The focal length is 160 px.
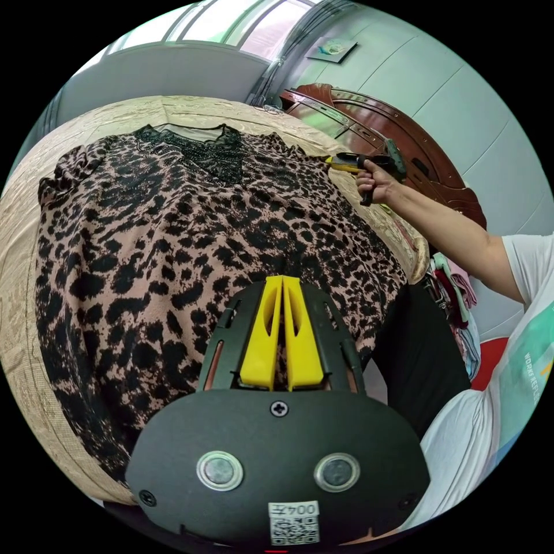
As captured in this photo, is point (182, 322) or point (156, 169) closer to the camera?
point (182, 322)

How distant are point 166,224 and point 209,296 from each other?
0.11 m

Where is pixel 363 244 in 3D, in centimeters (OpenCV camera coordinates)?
(20.1, -8.8, 35.4)

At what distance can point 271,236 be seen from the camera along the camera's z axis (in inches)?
9.64

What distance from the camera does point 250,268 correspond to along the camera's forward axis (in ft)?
0.62

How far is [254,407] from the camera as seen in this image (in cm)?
4.5

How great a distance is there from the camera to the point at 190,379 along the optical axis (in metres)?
0.11

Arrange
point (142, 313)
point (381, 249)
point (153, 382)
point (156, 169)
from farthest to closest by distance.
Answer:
point (381, 249), point (156, 169), point (142, 313), point (153, 382)

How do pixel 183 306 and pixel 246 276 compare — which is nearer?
pixel 183 306

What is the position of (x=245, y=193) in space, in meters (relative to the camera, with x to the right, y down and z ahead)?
(-0.063, -0.166, 0.275)

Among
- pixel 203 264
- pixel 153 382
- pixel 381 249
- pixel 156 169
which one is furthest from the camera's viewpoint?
pixel 381 249

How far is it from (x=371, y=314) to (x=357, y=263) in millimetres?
101

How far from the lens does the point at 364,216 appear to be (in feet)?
1.69

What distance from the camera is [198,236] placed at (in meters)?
0.18

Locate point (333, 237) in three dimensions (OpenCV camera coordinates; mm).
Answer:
(109, -88, 309)

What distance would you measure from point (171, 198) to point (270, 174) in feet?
0.85

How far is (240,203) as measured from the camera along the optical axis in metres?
0.26

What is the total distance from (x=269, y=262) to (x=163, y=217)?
15.4cm

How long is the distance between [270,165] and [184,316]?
44.2cm

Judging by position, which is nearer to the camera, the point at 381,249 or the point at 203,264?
the point at 203,264

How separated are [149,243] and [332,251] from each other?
283mm

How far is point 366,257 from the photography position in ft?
1.09

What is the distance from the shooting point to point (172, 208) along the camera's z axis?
0.571 ft
